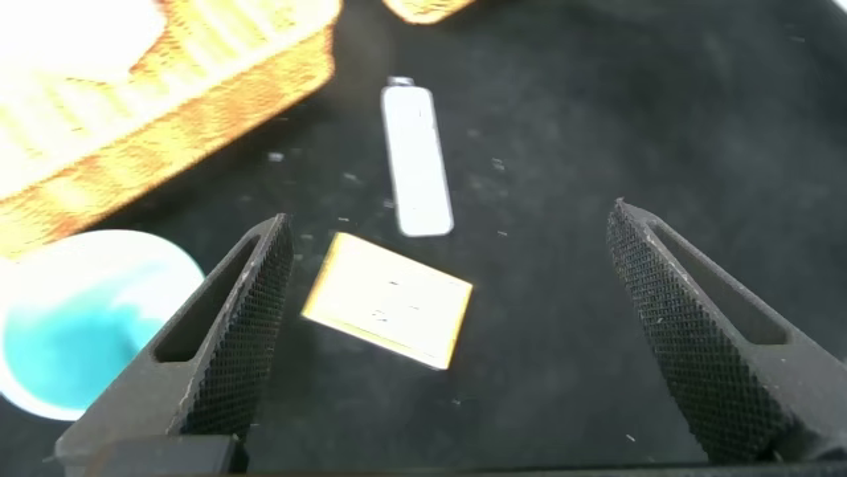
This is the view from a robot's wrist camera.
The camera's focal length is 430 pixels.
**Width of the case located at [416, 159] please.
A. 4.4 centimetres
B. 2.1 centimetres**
A

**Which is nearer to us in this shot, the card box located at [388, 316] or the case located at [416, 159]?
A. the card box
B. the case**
A

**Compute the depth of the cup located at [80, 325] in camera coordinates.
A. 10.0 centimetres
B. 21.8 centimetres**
B

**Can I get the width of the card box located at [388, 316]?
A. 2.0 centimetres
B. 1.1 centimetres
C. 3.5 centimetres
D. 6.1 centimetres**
D

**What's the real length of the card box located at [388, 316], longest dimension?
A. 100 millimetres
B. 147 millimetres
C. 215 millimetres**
A

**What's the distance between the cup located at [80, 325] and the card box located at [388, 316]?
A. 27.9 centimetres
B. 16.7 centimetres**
B

